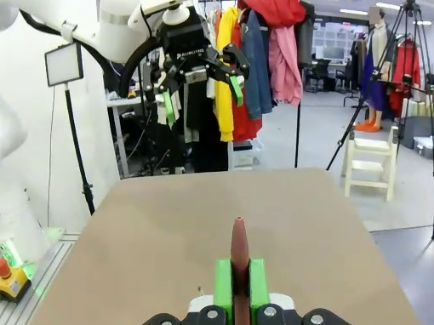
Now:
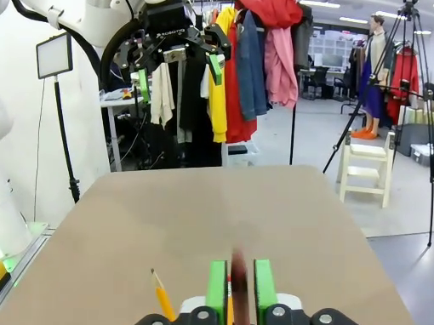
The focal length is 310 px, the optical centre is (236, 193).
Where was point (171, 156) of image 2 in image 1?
[177, 153]
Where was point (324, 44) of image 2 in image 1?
[325, 36]
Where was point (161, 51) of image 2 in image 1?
[182, 72]
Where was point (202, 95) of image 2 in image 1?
[208, 96]
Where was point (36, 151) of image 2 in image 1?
[46, 155]
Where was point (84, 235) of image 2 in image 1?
[106, 242]
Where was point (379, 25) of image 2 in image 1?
[380, 19]
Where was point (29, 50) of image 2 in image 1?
[37, 58]
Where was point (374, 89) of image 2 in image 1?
[376, 84]
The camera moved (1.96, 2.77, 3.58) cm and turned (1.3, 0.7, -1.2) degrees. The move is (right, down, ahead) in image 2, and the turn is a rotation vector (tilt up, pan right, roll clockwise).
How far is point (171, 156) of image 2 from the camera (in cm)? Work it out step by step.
Same point in image 1: (177, 153)
Lens distortion: small
Corrected for the turn = (177, 153) rotated by (-1.3, -0.7, 1.2) degrees = (174, 159)
Shift in x = 174 − 171 = 3 px, too small to triangulate
Estimated depth ≈ 301.2 cm
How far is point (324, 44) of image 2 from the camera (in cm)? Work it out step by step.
Same point in image 1: (325, 36)
Lens distortion: too large to triangulate
Estimated depth ≈ 544.3 cm
